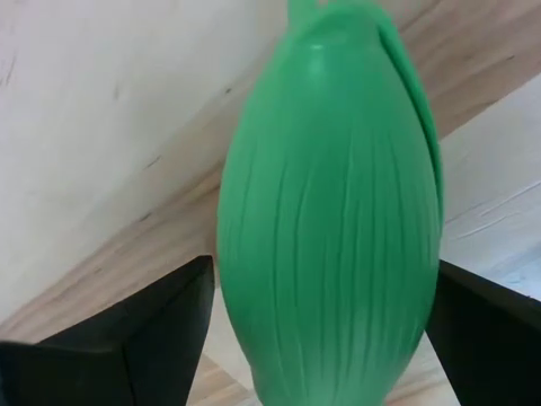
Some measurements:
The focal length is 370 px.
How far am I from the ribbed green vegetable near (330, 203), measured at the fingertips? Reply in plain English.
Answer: 4.4 cm, roughly.
